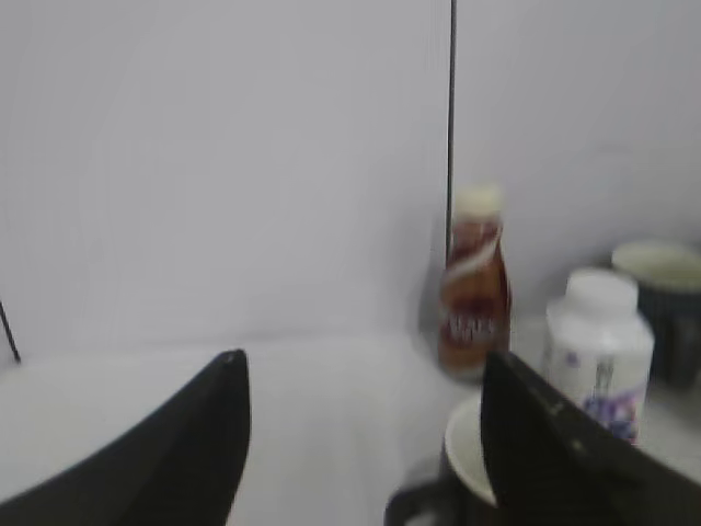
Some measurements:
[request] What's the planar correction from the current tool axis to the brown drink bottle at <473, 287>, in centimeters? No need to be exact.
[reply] right 9 centimeters / down 10 centimeters
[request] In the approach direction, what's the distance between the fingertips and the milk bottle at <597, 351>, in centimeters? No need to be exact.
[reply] 18 centimeters
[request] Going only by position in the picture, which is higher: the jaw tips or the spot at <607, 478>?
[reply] the jaw tips
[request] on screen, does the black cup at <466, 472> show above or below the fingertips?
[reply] below
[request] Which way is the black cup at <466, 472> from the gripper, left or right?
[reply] right
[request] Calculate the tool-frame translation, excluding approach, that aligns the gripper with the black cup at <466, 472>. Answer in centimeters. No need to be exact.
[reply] right 5 centimeters / down 11 centimeters
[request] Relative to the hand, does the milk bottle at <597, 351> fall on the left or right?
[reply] right
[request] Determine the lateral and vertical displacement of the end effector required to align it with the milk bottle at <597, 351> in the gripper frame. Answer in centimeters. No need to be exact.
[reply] right 14 centimeters / down 10 centimeters
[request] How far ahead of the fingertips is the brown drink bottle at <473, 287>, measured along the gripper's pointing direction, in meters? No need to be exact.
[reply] 0.27 meters
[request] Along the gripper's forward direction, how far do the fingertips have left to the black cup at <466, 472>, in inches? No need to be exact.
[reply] 4 inches
